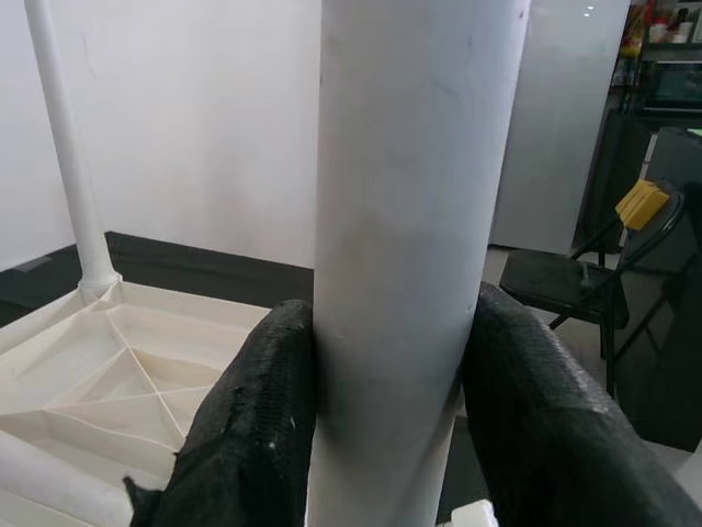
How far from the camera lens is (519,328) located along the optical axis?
0.07m

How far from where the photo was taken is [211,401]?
0.07 meters

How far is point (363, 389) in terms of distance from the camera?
7.9 centimetres

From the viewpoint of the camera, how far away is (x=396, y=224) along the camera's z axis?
0.07 metres

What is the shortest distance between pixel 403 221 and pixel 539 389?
0.03m

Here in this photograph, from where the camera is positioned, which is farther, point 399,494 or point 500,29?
point 399,494

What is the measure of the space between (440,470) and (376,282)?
49mm

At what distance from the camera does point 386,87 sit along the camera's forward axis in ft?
0.20

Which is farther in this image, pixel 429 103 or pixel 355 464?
pixel 355 464

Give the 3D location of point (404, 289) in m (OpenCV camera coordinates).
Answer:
(0.008, 0.004, 0.069)

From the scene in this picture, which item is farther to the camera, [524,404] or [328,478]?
[328,478]

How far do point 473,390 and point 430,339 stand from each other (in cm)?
1.6

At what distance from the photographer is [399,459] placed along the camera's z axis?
0.09 metres

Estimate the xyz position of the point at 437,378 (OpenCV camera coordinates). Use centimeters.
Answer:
(1.4, 2.0, 7.9)

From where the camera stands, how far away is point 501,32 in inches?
2.43

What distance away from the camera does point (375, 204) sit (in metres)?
0.07

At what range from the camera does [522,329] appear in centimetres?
7.4

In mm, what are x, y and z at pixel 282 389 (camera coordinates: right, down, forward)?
(-11, 19, 69)
